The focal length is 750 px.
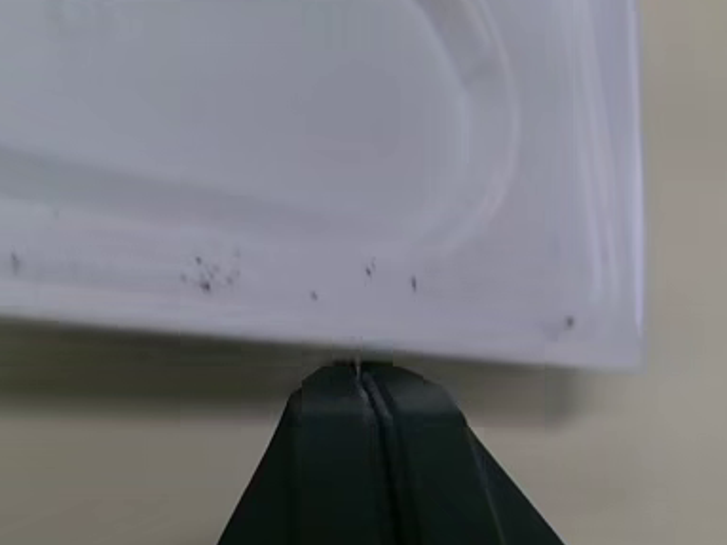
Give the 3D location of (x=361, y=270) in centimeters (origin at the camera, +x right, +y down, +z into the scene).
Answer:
(0.0, 0.0, 10.9)

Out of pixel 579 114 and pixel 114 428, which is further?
pixel 579 114

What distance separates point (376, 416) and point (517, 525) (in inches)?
0.68

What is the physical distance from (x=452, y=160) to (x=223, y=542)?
0.266ft

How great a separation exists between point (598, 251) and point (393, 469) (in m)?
0.09

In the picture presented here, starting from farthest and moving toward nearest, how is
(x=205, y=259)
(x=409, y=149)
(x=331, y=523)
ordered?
1. (x=409, y=149)
2. (x=205, y=259)
3. (x=331, y=523)

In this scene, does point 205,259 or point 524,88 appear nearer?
point 205,259

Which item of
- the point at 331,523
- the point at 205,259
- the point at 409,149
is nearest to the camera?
the point at 331,523

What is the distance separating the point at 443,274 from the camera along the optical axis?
4.67 inches

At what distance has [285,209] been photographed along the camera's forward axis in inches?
4.11

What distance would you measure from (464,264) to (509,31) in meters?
0.05

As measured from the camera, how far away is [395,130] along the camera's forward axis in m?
0.12

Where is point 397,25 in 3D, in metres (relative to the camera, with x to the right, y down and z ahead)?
(0.005, -0.041, 0.129)

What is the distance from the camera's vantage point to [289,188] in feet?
0.35

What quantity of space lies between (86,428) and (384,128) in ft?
0.22

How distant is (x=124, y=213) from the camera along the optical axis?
0.09 metres

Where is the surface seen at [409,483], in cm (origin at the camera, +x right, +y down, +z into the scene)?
(0.4, 1.9, 6.6)

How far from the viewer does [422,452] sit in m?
0.07

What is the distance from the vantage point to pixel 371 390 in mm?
80

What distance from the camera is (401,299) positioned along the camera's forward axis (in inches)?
4.39

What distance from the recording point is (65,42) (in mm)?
93

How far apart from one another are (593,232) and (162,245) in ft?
0.28

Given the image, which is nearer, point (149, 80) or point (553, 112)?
point (149, 80)
